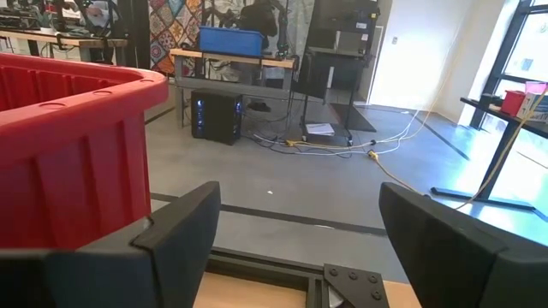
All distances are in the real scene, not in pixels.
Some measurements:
- What distance separates the spot at (389,147) from the spot at (310,41)?
- 1.44 m
- Camera distance of the spot at (445,239)?
- 0.07 m
- what depth is the spot at (311,84) at
- 3.10 m
- How much farther off is the spot at (206,45) than the spot at (472,261)?
- 2.50 m
- distance from the spot at (206,45) to the spot at (302,20)?
- 1.12 m
- If I drew a straight line from the spot at (311,84) to the spot at (472,261), how long would it be?
- 3.16 m
